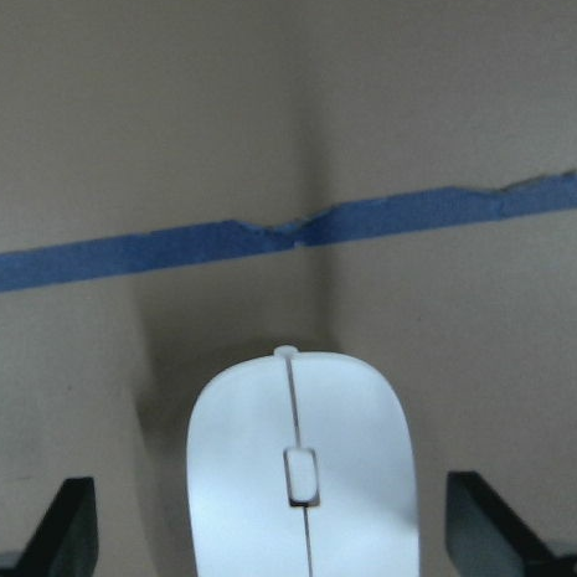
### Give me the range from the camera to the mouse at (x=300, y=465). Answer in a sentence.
Along the camera's viewing axis, the mouse at (x=300, y=465) is 0.14 m out.

